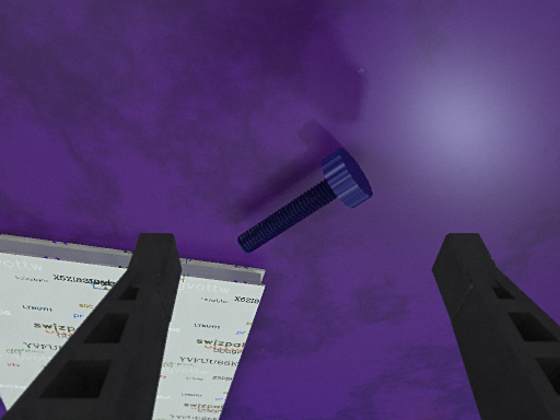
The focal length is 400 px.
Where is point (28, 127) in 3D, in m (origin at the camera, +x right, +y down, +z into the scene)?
(-0.080, -0.026, 0.126)

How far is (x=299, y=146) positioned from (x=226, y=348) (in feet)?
0.386

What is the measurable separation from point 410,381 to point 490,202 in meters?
0.148

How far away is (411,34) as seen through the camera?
11.1 centimetres

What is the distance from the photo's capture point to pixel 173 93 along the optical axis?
120 mm

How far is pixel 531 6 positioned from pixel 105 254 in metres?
0.167

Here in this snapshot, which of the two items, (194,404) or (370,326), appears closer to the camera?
(370,326)

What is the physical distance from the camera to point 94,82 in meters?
0.117

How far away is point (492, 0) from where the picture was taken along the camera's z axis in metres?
0.106

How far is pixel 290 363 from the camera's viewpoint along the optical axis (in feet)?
0.759

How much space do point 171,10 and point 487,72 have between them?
3.64 inches

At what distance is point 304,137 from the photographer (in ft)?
0.432

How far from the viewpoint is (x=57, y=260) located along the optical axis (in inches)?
6.05

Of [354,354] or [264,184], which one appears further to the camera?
[354,354]

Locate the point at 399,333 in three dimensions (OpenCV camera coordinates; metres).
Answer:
(0.064, 0.066, 0.213)

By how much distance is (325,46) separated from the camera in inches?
4.42

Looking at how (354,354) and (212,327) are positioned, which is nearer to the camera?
(212,327)
